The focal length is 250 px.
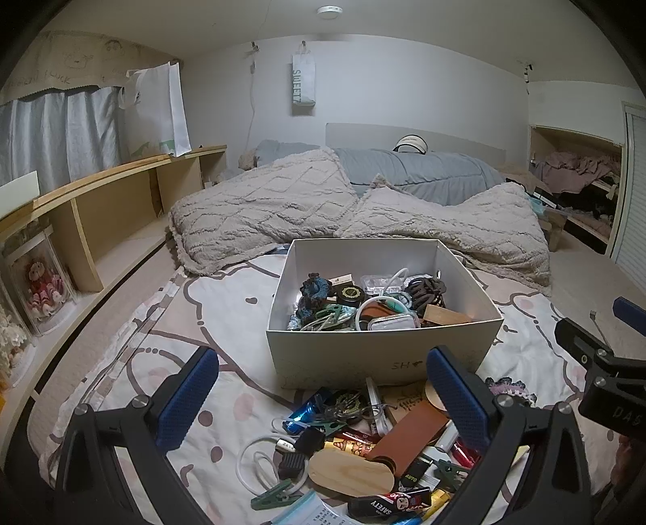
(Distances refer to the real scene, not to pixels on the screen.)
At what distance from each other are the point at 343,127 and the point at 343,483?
1388mm

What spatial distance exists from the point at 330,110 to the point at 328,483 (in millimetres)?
1419

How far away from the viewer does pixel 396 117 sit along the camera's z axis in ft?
3.614

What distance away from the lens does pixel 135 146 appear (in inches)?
25.74

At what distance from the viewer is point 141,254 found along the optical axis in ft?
2.068

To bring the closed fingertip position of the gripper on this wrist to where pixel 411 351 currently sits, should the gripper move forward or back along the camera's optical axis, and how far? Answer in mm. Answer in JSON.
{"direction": "forward", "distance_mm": 146}

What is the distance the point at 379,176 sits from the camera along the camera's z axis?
37.11 inches

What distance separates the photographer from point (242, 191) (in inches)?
29.06

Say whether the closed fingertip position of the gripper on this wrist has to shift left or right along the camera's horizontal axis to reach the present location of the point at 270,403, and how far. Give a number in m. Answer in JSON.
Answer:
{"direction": "left", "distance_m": 0.066}

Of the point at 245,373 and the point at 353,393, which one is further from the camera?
the point at 245,373

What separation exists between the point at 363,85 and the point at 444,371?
55.59 inches

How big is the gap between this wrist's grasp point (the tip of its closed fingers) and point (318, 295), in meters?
0.259

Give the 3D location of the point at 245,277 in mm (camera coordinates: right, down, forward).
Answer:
(-176, 1, 566)

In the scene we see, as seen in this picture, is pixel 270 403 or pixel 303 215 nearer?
pixel 270 403

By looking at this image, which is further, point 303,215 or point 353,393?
point 303,215

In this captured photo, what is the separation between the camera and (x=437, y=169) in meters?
0.931

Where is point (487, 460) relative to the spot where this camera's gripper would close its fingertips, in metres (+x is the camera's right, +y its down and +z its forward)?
(0.044, 0.013, -0.090)

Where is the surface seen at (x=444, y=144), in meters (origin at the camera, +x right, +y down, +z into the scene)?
(0.708, -0.758, 1.148)

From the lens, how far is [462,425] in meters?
0.069

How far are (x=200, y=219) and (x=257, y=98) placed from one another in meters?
0.919

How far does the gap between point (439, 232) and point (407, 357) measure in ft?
1.520

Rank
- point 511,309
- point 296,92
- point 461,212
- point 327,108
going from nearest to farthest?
point 511,309, point 461,212, point 296,92, point 327,108

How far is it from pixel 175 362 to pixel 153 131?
2.659 ft

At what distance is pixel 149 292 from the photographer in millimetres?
499

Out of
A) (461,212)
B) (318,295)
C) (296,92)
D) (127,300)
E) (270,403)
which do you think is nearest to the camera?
(270,403)

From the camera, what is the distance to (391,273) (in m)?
0.516

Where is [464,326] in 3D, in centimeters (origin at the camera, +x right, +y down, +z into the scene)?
(17.3, 6.0, 25.9)
